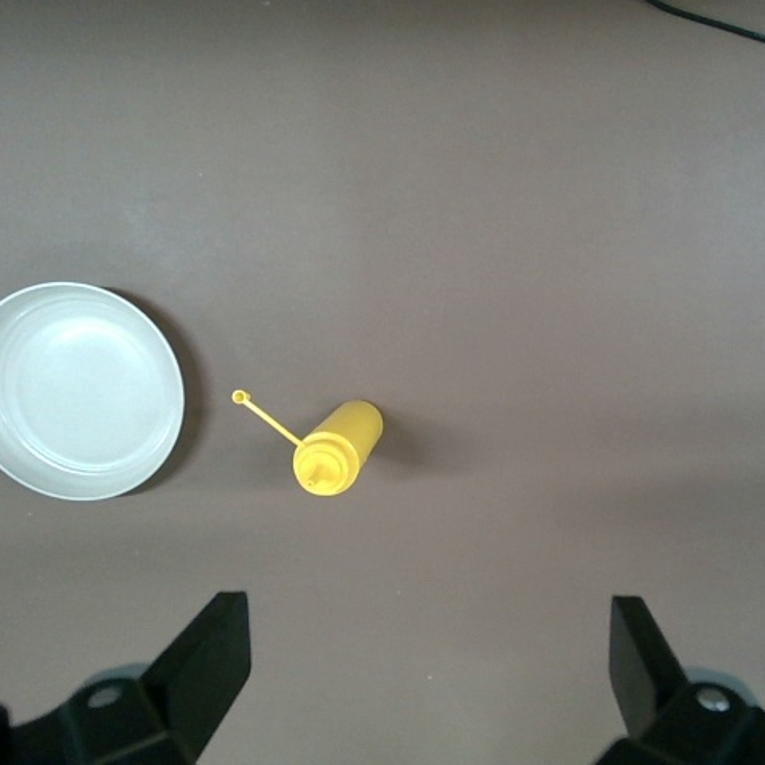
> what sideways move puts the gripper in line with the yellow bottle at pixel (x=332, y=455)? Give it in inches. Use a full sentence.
The sideways correction needed to align the end effector with the yellow bottle at pixel (x=332, y=455) is 3.4 inches to the left.
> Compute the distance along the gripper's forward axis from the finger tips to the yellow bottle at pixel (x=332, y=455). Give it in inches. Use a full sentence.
The forward distance from the fingertips along the gripper's pointing direction to the yellow bottle at pixel (x=332, y=455) is 10.5 inches.
